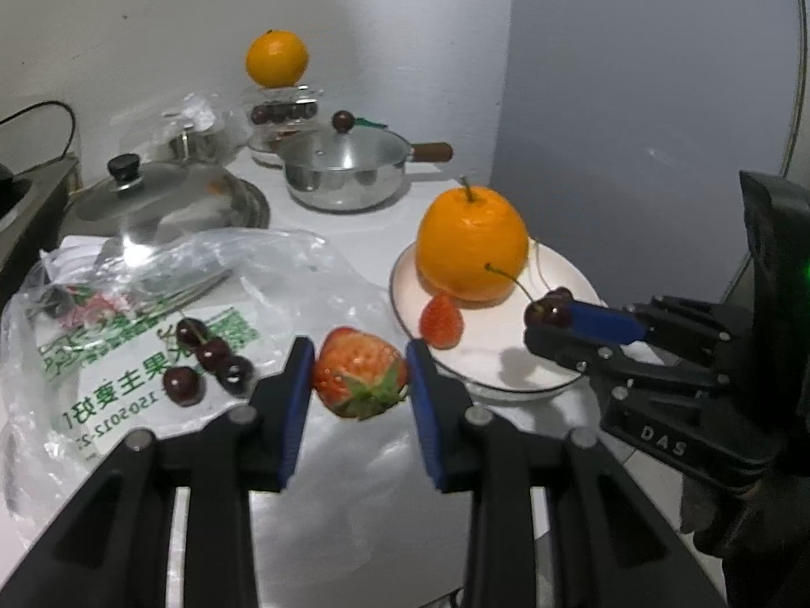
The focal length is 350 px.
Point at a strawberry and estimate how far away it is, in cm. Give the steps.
Pixel: (360, 373)
Opposite edges: (315, 363), (405, 391)
Apparent size = √((405 − 315)² + (391 − 363)²) = 94 px
Real size ≈ 3.1 cm
Distance = focal length × real size / apparent size = 350 × 3.1 / 94 = 11.5 cm
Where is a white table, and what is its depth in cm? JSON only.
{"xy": [417, 551], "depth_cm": 14.4}
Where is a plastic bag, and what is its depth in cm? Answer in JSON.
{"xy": [130, 350], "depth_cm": 24.9}
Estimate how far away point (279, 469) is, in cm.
6.6
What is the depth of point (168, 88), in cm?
51.9
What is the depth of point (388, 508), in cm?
16.6
